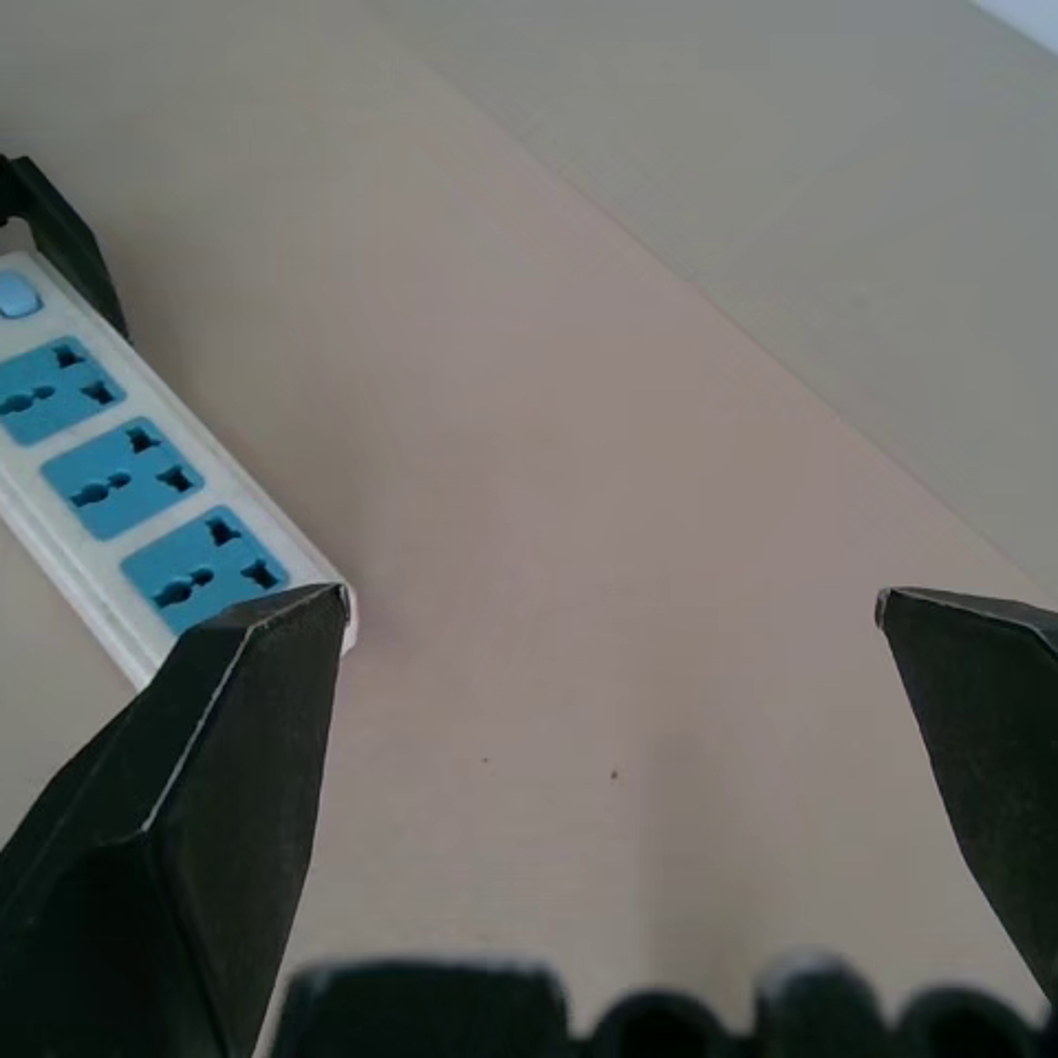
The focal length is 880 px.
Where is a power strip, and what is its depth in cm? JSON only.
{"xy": [133, 508], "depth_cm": 25.2}
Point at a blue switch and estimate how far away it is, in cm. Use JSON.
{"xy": [12, 292], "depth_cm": 28.1}
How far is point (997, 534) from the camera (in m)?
0.360
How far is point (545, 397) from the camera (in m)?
0.350
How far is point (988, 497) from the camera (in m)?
0.371
